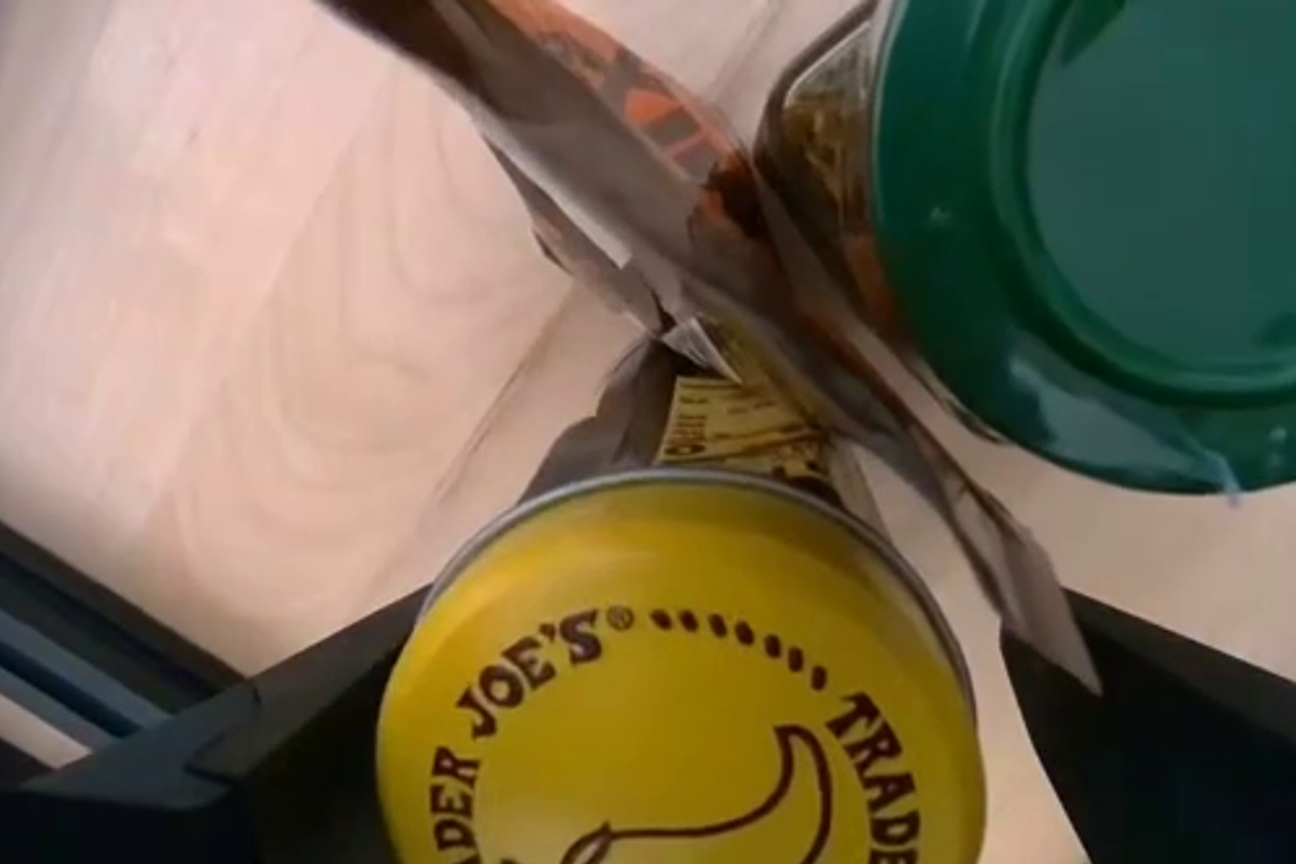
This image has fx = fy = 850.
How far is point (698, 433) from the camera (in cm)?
7.8
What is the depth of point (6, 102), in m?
0.154
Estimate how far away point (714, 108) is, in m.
0.144
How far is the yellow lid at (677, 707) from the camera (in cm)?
6.3
